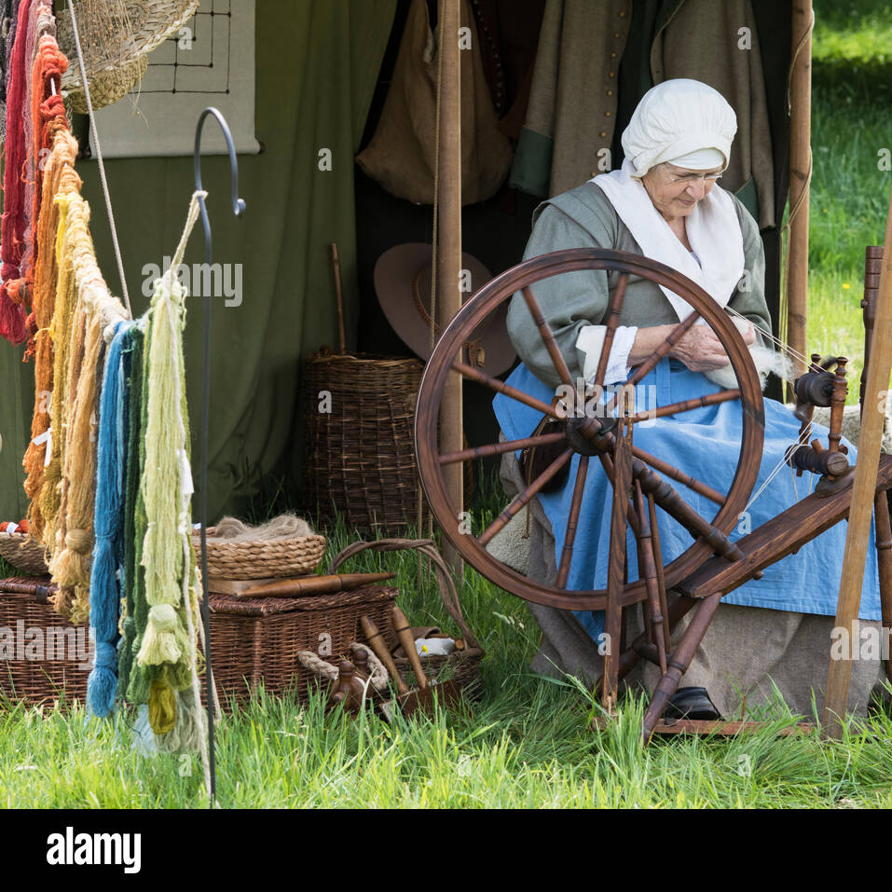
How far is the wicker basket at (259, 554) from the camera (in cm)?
619.9
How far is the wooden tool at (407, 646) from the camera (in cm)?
634.0
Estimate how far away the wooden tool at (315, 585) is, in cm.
621.5
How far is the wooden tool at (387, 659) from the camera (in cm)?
635.2
